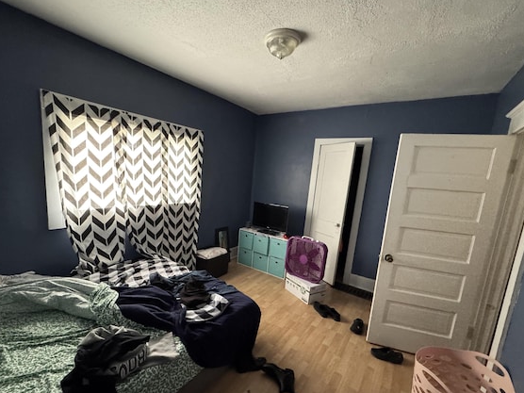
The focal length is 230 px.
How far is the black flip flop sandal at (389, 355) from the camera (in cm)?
195.3
